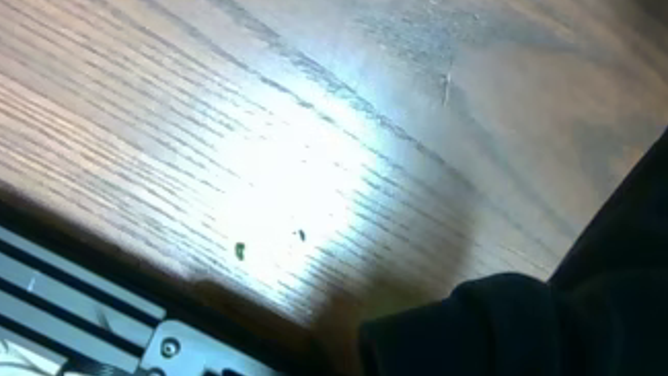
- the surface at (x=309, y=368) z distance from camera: 34.1 cm
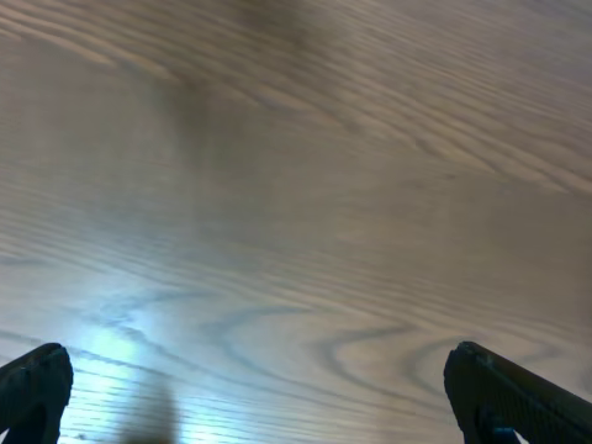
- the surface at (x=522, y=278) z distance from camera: 47.3 cm
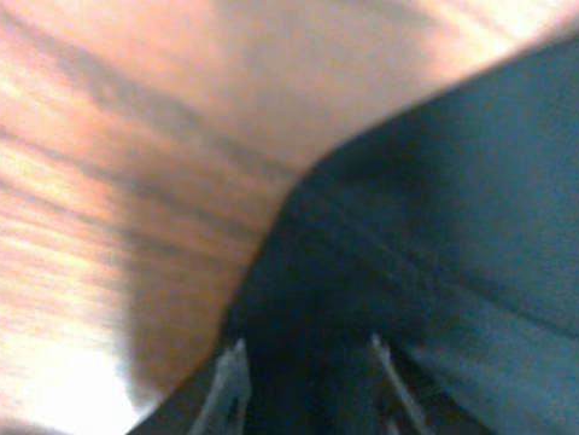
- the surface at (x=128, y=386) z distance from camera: 10.9 cm
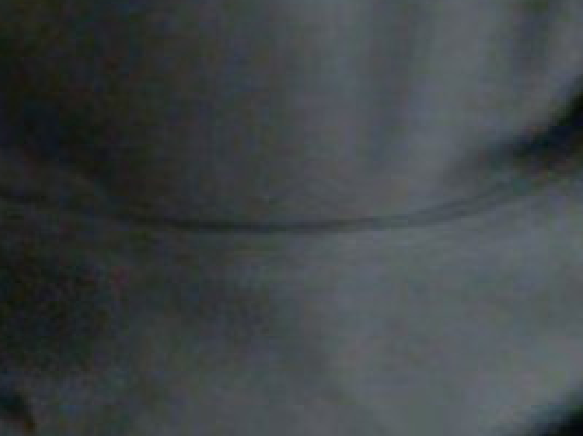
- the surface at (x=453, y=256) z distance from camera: 16.3 cm
